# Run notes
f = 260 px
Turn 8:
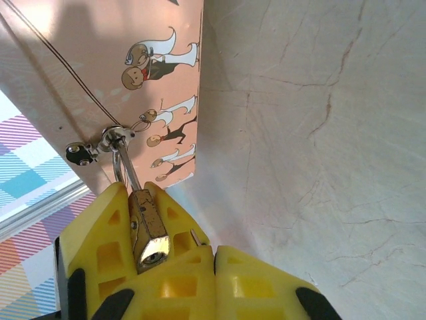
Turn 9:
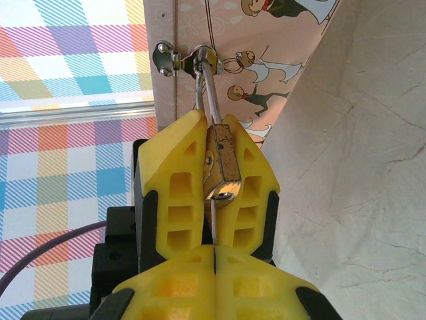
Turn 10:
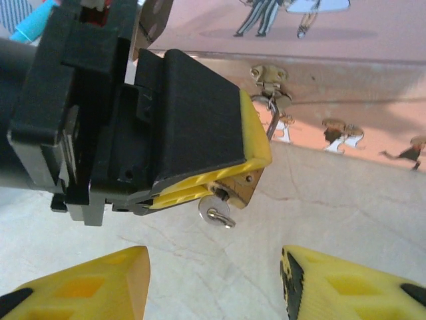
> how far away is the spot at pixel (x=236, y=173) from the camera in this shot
0.13 meters
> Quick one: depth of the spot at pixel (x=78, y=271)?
0.07 meters
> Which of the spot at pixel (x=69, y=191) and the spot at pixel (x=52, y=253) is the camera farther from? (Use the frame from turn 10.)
The spot at pixel (x=52, y=253)
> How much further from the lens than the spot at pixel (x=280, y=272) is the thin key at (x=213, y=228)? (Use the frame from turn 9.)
0.05 meters
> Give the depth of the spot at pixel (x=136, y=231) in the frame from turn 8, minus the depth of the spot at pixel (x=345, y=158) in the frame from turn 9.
-0.09 meters
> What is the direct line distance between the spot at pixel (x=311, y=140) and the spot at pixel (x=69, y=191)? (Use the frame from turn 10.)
0.16 meters
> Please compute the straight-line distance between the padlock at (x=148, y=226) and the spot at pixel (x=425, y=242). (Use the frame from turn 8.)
0.11 meters
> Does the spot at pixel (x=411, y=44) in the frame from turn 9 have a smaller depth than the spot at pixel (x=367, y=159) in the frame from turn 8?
No
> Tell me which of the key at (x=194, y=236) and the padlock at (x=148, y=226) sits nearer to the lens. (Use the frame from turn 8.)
The padlock
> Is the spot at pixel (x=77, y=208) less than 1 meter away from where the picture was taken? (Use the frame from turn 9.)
Yes
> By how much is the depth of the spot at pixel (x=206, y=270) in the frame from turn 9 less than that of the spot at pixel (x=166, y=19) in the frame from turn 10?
0.10 meters
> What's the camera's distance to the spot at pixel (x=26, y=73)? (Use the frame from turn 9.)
0.69 meters
